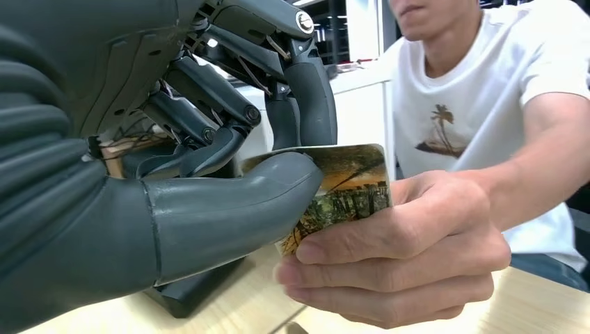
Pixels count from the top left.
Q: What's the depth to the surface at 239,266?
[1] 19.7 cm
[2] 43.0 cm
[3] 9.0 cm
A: [2]
